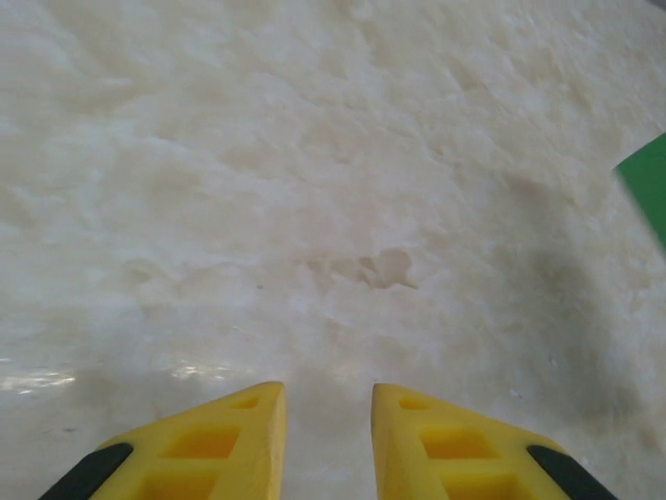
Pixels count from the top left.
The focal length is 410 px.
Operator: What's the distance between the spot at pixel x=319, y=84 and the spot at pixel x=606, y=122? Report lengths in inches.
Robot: I'd say 13.6 in.
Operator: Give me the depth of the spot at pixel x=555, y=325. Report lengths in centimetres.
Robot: About 32.2 cm.
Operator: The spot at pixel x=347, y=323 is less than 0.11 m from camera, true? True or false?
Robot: false
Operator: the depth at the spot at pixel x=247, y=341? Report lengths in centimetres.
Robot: Its depth is about 21.7 cm.
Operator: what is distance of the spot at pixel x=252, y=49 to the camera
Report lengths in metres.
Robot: It's roughly 0.264 m from the lens.
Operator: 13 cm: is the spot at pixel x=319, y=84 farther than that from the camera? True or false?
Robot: true
